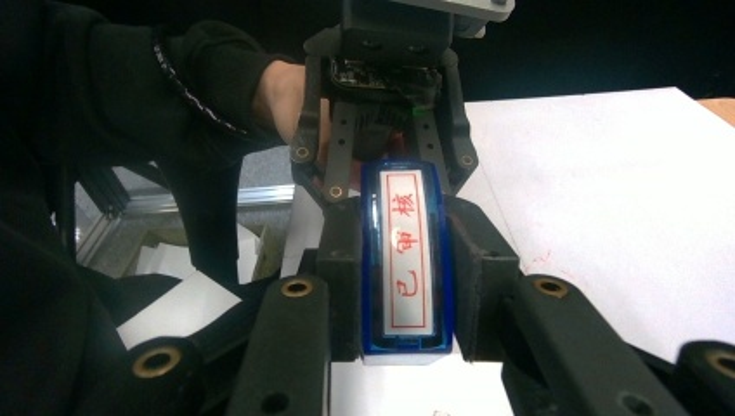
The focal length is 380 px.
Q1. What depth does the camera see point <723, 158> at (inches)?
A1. 15 in from the camera.

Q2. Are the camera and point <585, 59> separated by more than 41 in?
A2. No.

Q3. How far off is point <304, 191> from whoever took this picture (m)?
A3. That's 0.39 m.

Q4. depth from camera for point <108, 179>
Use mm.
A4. That's 1346 mm.

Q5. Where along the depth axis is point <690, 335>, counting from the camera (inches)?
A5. The depth is 10 in.

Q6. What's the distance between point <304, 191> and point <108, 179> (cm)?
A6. Best guess: 129 cm.

